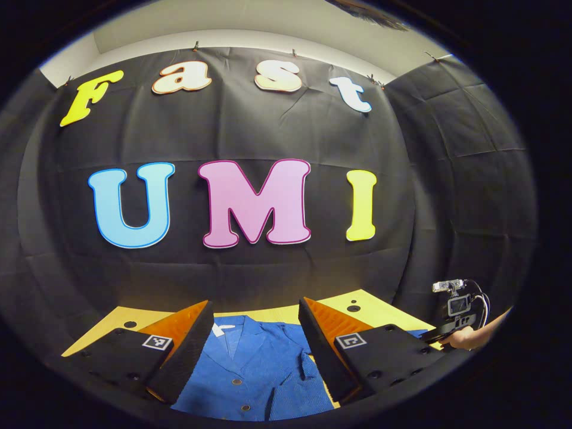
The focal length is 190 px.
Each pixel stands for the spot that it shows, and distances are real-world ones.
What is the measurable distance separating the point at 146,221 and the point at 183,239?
140mm

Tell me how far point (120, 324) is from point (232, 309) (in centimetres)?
42.9

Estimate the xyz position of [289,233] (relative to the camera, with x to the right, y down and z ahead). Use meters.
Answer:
(0.014, 0.073, 0.628)

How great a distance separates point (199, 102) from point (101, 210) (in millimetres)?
541

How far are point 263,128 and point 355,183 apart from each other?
412mm

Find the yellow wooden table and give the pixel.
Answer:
[373,307]

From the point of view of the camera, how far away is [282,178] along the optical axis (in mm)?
601

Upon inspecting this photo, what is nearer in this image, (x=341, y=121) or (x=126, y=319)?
(x=126, y=319)

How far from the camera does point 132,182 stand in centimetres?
44.8

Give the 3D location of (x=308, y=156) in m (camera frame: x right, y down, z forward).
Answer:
(0.083, -0.228, 0.633)

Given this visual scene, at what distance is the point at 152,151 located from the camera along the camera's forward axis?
461 mm

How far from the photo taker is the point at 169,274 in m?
0.523

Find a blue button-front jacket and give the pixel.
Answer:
(255, 369)

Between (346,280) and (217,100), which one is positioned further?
(346,280)

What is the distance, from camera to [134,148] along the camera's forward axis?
435mm

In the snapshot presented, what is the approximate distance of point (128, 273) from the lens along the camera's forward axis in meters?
0.467

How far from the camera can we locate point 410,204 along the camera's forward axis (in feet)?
2.720

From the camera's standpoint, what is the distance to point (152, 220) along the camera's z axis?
478mm
